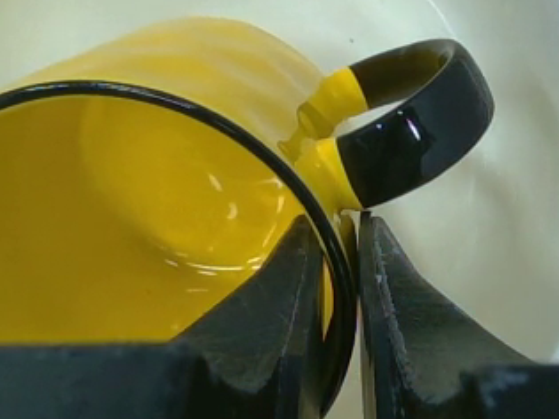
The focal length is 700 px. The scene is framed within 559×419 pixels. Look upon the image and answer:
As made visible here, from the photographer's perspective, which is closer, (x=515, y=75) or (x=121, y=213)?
(x=515, y=75)

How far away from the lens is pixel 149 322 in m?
0.180

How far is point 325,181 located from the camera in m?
0.127

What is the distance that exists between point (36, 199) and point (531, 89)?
0.116 meters

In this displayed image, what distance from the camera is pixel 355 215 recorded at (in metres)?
0.139

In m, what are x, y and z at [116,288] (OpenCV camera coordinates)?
(-0.040, 0.019, 0.178)

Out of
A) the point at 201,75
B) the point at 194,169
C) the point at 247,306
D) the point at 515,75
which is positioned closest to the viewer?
the point at 247,306

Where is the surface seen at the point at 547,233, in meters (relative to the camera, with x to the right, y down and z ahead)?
(0.063, 0.006, 0.160)

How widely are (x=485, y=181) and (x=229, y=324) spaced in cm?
11.0

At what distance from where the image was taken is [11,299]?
0.162 meters

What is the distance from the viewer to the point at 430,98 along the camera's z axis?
0.130 metres

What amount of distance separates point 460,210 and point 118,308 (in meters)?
0.091

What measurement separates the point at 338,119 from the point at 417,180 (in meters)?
0.025

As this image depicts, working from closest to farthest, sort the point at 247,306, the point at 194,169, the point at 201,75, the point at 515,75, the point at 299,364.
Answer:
1. the point at 299,364
2. the point at 247,306
3. the point at 201,75
4. the point at 515,75
5. the point at 194,169

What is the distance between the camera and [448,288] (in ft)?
0.621

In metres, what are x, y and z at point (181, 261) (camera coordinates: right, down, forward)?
(-0.025, 0.013, 0.187)

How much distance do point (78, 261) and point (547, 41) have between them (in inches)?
4.71

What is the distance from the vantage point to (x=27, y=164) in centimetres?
15.8

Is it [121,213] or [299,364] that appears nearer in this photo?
[299,364]

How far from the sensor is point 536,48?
14.6cm

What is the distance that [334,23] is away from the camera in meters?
0.193

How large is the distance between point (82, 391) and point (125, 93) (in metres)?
0.087

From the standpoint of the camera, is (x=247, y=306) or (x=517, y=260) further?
(x=517, y=260)
